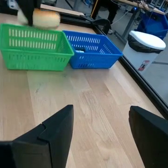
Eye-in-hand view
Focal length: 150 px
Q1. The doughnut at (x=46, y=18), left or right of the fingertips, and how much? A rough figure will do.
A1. 9 cm to the left

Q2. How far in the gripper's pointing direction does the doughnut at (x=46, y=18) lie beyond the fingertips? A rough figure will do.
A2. 23 cm

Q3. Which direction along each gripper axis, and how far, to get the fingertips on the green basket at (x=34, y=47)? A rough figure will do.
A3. 15 cm to the left, 1 cm up and 31 cm forward

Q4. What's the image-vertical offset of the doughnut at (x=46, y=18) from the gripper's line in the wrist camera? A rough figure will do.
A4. 7 cm up

